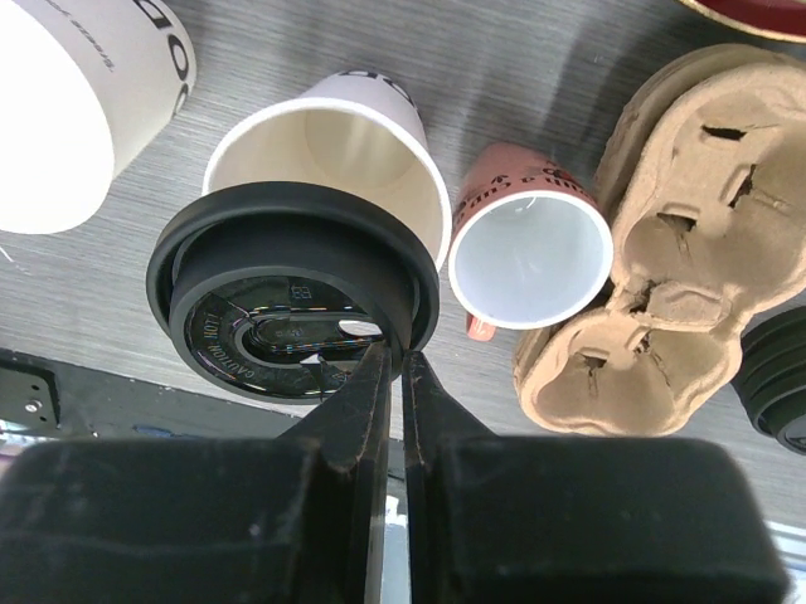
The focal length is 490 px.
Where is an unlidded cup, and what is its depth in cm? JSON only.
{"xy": [530, 261], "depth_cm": 24.3}
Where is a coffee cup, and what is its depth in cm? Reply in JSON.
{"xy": [350, 137], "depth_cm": 26.8}
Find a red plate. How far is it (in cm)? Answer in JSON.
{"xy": [778, 19], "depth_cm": 20.7}
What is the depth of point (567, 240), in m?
0.229
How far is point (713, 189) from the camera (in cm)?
24.4
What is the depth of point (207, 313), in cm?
13.8
